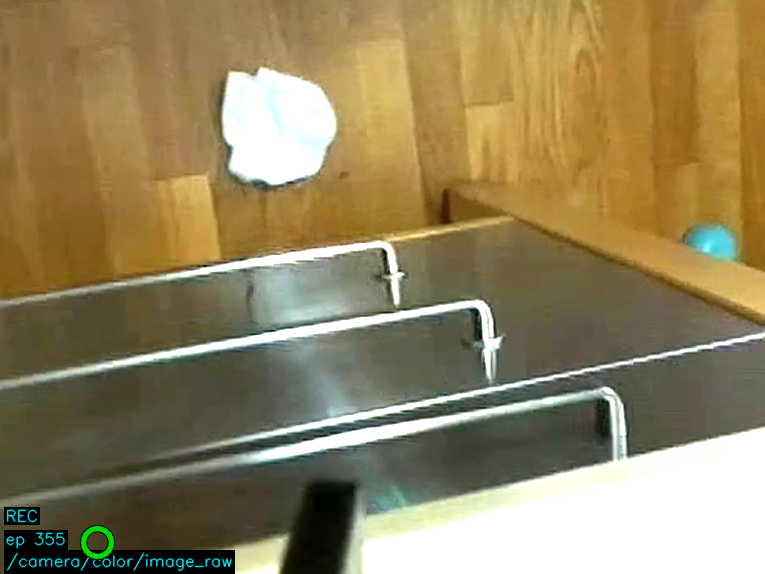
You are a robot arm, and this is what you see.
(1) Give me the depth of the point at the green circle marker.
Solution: 19.8 inches
